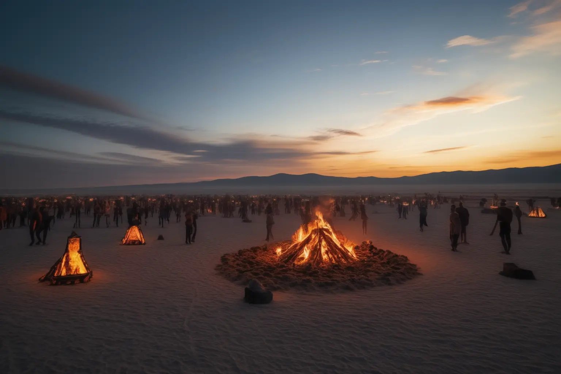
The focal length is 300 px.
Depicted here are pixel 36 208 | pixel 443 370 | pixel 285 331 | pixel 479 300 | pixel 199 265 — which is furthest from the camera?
pixel 36 208

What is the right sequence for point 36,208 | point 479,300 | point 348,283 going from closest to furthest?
point 479,300, point 348,283, point 36,208

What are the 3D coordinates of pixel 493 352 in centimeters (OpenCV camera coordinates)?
(388, 301, 552)

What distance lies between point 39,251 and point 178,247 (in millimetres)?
6338

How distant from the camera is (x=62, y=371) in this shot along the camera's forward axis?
16.4ft

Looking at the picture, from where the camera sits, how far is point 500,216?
1277 cm

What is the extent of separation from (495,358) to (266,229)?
61.7 ft

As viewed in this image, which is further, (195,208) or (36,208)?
(195,208)

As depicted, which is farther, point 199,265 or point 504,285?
point 199,265

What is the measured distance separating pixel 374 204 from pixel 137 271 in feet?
174

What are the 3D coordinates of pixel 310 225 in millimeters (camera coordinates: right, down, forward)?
(1412, 1845, 14398)

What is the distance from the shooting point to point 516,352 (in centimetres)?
550

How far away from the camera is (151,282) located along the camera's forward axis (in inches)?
389

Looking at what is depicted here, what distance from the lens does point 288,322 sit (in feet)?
22.5

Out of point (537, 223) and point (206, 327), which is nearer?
point (206, 327)

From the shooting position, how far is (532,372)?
4930 millimetres

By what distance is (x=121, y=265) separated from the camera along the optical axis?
475 inches

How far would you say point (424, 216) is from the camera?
71.8ft

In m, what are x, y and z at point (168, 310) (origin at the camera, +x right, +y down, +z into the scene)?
(-2.78, 3.07, 7.52)

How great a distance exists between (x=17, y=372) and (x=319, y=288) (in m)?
7.01

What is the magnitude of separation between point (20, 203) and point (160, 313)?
175 feet

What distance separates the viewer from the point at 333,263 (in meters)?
11.7

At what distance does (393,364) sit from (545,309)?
4920 millimetres
